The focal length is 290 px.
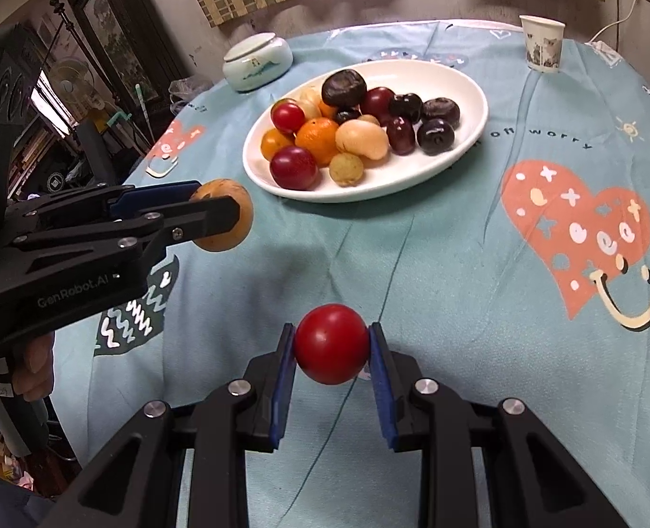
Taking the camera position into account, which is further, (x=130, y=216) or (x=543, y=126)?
(x=543, y=126)

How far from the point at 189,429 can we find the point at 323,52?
0.575 metres

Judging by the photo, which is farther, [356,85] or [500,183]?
[356,85]

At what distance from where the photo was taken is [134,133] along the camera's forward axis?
1574mm

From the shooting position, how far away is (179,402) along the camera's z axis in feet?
0.629

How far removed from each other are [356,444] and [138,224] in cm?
15.8

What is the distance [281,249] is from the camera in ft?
0.780

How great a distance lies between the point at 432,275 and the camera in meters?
0.185

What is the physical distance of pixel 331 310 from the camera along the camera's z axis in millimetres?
112

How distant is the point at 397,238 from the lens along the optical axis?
0.207 m

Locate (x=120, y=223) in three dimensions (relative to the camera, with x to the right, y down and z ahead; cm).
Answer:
(-7.5, -1.4, 8.7)

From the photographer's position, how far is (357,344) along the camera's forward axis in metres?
0.107

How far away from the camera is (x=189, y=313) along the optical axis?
0.234 m

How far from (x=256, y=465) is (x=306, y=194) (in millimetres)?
194

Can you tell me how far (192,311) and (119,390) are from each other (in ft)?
0.400

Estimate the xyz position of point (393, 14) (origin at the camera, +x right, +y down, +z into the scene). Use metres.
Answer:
(0.239, -0.907, 0.751)

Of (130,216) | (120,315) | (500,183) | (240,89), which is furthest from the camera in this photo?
(240,89)
